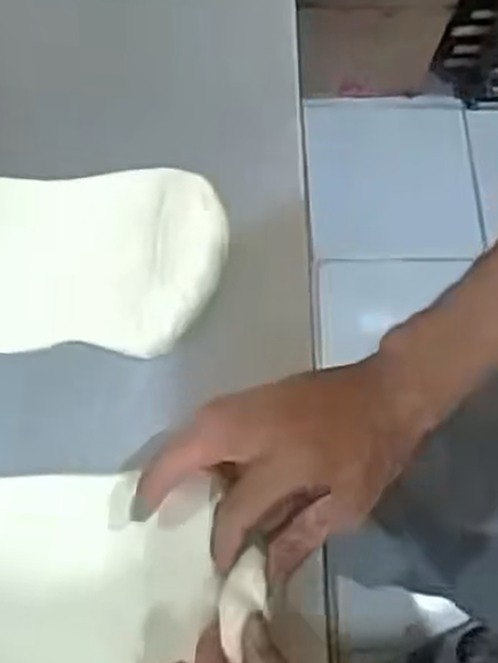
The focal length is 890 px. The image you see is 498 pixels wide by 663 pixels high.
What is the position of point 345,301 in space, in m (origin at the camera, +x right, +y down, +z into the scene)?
(0.159, -0.053, 1.474)

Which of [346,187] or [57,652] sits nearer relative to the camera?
[57,652]

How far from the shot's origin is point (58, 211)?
1.924ft

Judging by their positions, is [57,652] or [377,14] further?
[377,14]

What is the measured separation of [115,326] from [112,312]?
10mm

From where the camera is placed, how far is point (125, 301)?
0.57 metres

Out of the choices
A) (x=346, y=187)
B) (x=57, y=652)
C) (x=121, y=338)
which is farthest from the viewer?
(x=346, y=187)

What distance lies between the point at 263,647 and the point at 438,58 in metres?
1.23

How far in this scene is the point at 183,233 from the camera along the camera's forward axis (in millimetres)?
574

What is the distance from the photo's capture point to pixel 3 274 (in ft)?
1.90

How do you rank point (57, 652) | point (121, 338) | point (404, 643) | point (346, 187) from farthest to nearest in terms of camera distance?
point (346, 187) > point (404, 643) > point (121, 338) > point (57, 652)

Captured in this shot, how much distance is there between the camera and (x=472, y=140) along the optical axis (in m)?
1.58

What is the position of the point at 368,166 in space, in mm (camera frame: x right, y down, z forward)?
(204, -285, 1495)

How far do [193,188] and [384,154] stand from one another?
984mm

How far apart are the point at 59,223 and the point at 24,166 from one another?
0.17m

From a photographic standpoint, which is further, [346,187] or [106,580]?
[346,187]

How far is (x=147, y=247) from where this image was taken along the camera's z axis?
575mm

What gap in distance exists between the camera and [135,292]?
0.57 meters

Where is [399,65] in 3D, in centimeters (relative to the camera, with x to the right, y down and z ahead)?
(25.4, -45.0, 145.6)

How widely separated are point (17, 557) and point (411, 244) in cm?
106.0

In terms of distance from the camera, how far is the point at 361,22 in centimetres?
132.0

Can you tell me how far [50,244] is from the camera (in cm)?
58.3

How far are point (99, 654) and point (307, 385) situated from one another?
0.602ft
